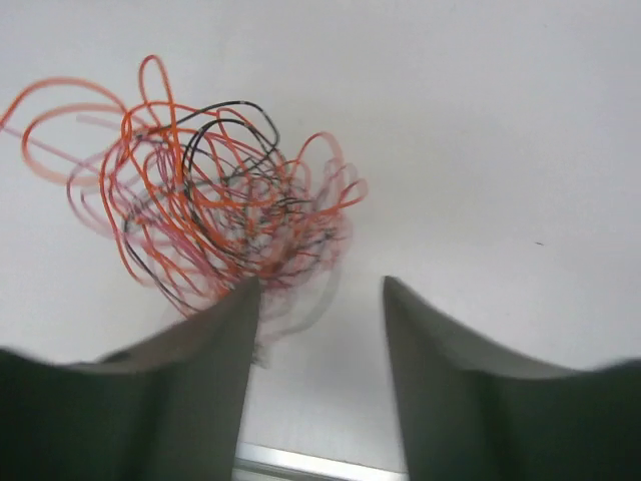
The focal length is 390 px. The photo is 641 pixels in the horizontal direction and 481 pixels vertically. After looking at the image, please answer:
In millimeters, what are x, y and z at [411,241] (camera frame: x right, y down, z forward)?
(71, -4, 309)

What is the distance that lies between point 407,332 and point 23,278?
1.176 feet

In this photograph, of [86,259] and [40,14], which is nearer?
[86,259]

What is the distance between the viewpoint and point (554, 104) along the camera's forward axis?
32.2cm

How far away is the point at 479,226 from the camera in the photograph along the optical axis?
1.007 ft

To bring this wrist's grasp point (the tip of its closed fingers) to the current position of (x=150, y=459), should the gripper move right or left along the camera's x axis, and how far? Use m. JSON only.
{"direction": "left", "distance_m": 0.028}

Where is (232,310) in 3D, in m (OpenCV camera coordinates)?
(-0.025, 0.018, 0.110)

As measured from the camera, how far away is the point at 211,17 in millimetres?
368

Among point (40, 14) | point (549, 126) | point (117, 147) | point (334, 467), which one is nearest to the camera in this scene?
point (334, 467)

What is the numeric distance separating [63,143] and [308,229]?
9.55 inches

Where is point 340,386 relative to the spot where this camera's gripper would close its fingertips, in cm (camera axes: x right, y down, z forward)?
(1.5, 8.8, 14.5)

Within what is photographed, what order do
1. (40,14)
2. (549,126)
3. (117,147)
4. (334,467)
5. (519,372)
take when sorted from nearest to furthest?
1. (519,372)
2. (334,467)
3. (549,126)
4. (117,147)
5. (40,14)

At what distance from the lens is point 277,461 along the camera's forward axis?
28.9 cm

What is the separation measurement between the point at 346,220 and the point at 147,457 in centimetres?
26.3

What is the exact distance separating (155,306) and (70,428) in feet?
0.955

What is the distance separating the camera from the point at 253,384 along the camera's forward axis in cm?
30.0

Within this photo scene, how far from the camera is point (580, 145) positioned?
313mm

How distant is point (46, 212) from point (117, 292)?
102mm

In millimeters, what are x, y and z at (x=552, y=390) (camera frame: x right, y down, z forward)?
(25, 16, 43)

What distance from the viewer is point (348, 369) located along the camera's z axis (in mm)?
296

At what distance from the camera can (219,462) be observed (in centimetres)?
9.8

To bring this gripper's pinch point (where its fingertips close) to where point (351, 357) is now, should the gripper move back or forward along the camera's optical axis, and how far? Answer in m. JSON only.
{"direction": "forward", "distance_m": 0.148}

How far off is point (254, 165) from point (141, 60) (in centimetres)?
15.8

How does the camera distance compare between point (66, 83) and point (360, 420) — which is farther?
point (66, 83)

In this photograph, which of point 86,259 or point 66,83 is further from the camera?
point 66,83

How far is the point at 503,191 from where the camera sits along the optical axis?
31.1cm

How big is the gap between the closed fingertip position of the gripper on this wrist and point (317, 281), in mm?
160
